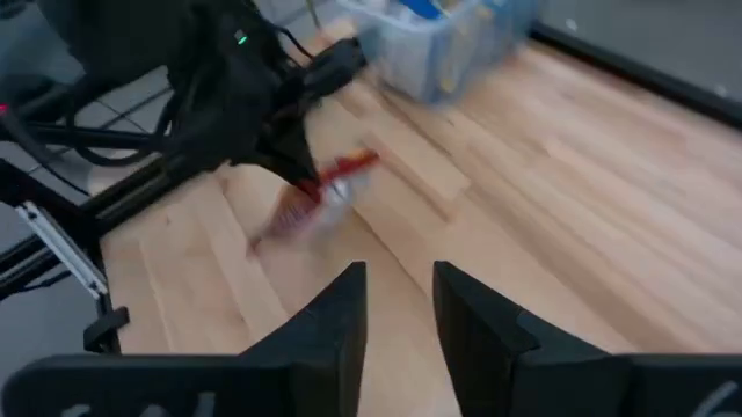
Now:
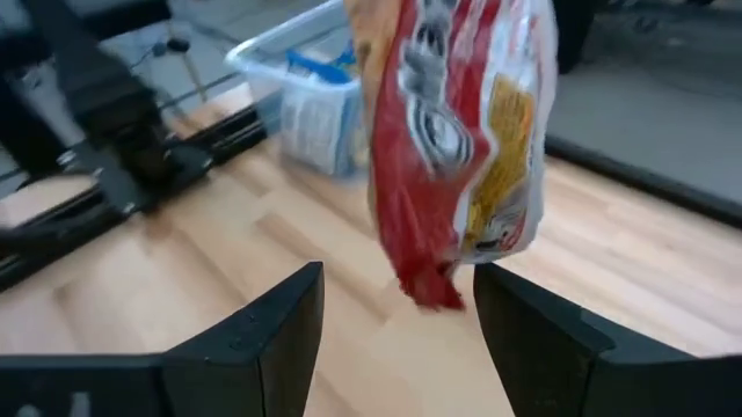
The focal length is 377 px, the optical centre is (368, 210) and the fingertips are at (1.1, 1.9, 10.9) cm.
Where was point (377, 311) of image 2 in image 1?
[443, 215]
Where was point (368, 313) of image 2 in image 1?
[436, 216]
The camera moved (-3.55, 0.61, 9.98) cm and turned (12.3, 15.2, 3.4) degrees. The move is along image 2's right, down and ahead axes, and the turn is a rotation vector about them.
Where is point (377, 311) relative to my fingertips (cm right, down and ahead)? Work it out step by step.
Match in image 1: (443, 215)
Lens distortion: small
With the camera's turn undone = (443, 215) rotated by (-12.3, -15.2, -3.4) degrees = (345, 296)
Parallax in x = 345 - 377 = -32 px
Pixels from centre = 345 - 368 = -23 px
Depth = (focal length × move right - pixels from centre × move ahead) / parallax = (377 × (-3.55) - (-23) × 9.98) / (-32) = (-1338.35 - (-229.54)) / (-32) = -1108.81 / (-32) = 34.7 cm
Right of the camera = (x - centre x) × depth / focal length = (377 - 368) × 34.7 / 377 = 0.8 cm
Down from the camera = (y - centre y) × depth / focal length = (311 - 210) × 34.7 / 377 = 9.3 cm
From the fingertips = (right, down, depth) - fingertips = (0.8, 9.3, 34.7) - (1.1, 1.9, 10.9) = (-0.3, 7.4, 23.8) cm
Would the fingertips close on that exact spot? no
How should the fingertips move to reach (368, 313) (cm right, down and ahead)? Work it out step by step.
Match in image 1: (436, 216)
Lens distortion: small
With the camera's turn undone = (436, 216) rotated by (-12.3, -15.2, -3.4) degrees = (338, 297)
Parallax in x = 338 - 368 = -30 px
Pixels from centre = 338 - 368 = -30 px
Depth = (focal length × move right - pixels from centre × move ahead) / parallax = (377 × (-3.55) - (-30) × 9.98) / (-30) = (-1338.35 - (-299.4)) / (-30) = -1038.95 / (-30) = 34.6 cm
Right of the camera = (x - centre x) × depth / focal length = (368 - 368) × 34.6 / 377 = 0.0 cm
Down from the camera = (y - centre y) × depth / focal length = (313 - 210) × 34.6 / 377 = 9.5 cm
From the fingertips = (right, down, depth) - fingertips = (0.0, 9.5, 34.6) - (1.1, 1.9, 10.9) = (-1.1, 7.6, 23.7) cm
Would the fingertips close on that exact spot? no
